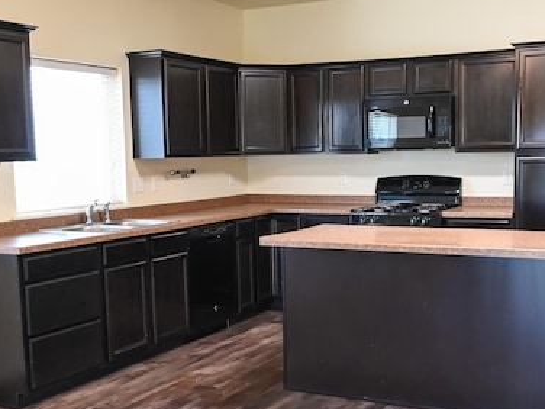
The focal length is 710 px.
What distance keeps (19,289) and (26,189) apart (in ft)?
3.33

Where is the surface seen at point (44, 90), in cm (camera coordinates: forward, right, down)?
(479, -148, -73)

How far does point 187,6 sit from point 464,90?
2.37 meters

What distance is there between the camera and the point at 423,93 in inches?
222

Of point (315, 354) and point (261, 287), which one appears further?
point (261, 287)

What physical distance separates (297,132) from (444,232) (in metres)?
2.45

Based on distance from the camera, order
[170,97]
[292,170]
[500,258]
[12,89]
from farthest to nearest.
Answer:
[292,170] > [170,97] > [12,89] > [500,258]

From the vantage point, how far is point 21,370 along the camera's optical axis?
385cm

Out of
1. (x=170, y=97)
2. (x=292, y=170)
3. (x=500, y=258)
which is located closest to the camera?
(x=500, y=258)

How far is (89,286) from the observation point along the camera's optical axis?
4.21 m

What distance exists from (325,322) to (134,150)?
7.41 ft

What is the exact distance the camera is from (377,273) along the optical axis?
12.2 feet

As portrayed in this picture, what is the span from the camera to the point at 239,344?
510 cm

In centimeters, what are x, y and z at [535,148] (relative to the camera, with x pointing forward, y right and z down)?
(496, 185, -39)

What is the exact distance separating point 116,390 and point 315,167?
10.1ft

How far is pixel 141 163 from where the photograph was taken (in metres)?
5.49

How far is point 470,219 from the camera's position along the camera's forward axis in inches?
208

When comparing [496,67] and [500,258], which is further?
[496,67]

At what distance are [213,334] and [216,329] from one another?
82mm

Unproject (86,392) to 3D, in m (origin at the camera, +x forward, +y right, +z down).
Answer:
(4.14, -1.07, 1.08)

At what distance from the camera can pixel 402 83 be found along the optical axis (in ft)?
18.9

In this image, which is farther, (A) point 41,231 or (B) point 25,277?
(A) point 41,231

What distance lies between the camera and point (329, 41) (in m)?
6.42
